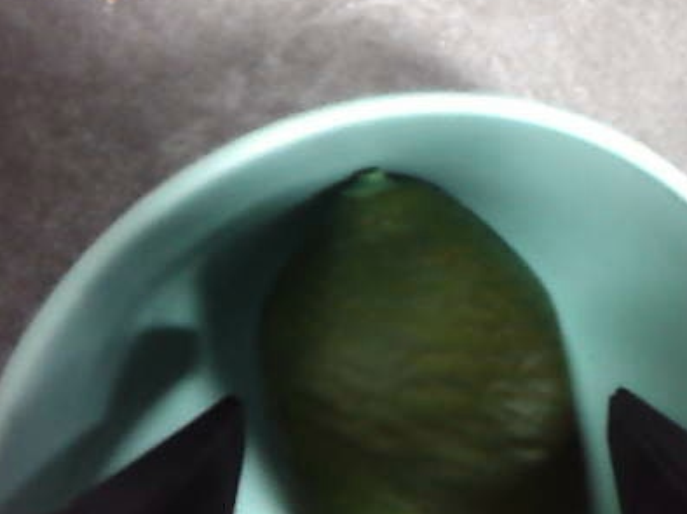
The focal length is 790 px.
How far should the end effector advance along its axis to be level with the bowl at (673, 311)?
~0.7 in.
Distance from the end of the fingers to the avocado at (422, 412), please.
~0.5 in.
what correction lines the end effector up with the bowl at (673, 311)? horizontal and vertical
Right 1.6 in, then up 0.4 in.
